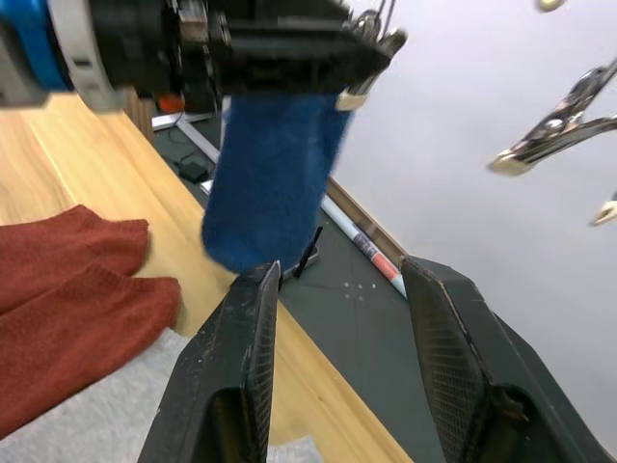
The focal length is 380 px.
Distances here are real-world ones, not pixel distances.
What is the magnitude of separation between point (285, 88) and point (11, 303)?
0.924ft

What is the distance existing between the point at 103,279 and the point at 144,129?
32.4 centimetres

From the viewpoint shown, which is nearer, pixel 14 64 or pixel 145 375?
pixel 14 64

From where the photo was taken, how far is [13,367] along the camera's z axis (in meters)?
0.253

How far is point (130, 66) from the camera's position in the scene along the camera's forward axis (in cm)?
15.2

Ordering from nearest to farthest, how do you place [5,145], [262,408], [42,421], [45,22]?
[262,408]
[45,22]
[42,421]
[5,145]

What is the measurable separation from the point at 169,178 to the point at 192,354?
1.306ft

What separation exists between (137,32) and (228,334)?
0.134m

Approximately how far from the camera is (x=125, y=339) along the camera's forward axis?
28.5cm

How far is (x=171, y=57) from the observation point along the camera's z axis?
0.498 feet

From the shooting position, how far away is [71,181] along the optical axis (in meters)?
0.399

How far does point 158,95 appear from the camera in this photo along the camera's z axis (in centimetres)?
16.4

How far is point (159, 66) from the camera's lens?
15.3 cm

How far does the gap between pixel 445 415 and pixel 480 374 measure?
1.9 cm

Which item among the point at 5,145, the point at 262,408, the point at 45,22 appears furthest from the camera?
the point at 5,145

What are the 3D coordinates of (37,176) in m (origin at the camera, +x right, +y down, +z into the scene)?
(-0.291, -0.057, 0.395)

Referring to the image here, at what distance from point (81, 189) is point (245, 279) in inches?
15.28

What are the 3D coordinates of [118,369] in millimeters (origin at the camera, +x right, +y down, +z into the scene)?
(-141, 103, 272)

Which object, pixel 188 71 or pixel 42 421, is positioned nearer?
pixel 188 71

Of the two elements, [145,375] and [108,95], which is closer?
[108,95]

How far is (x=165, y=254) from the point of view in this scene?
13.96 inches

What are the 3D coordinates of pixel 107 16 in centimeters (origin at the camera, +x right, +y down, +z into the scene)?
(-7.7, -8.1, 14.1)

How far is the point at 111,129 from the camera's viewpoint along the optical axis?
479 millimetres
